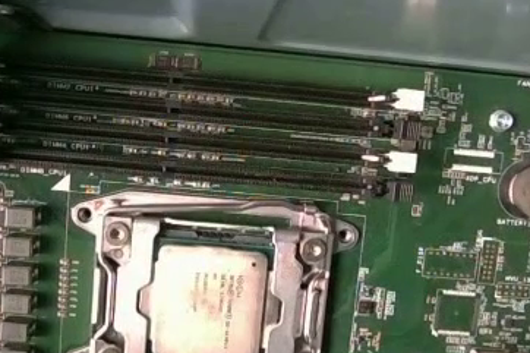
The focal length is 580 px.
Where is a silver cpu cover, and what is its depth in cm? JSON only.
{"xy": [191, 290], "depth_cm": 20.3}
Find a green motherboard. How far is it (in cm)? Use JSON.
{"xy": [454, 183], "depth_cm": 21.0}
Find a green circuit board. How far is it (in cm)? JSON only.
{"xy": [448, 279], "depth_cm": 21.4}
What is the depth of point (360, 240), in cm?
21.2
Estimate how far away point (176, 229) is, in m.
0.205
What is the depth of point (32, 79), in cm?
20.1
